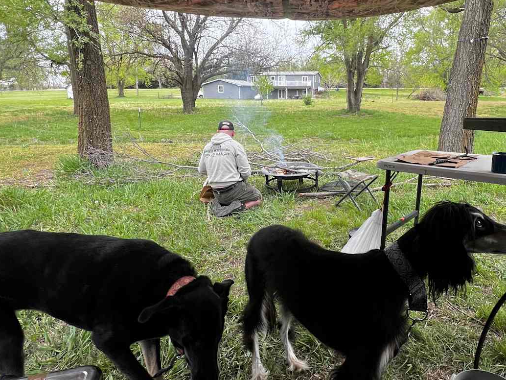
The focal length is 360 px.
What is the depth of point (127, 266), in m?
1.117
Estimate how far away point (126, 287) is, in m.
1.091
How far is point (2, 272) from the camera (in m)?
1.081
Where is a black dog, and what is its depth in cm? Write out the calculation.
Pixel: (362, 307)
Edges: (252, 379), (468, 204)
Size in the image = sqrt((468 - 252)**2 + (379 - 204)**2) = 278 px
Real size ~ 81.9 cm
Depth = focal length * real size / size in the image = 360 * 81.9 / 278 = 106.1 cm
